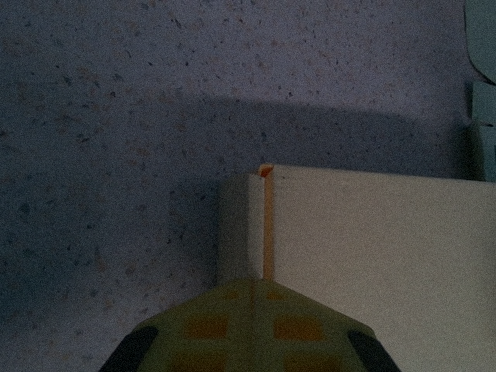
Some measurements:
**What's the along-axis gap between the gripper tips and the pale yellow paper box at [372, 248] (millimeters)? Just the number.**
27

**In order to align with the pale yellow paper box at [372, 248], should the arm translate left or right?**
right

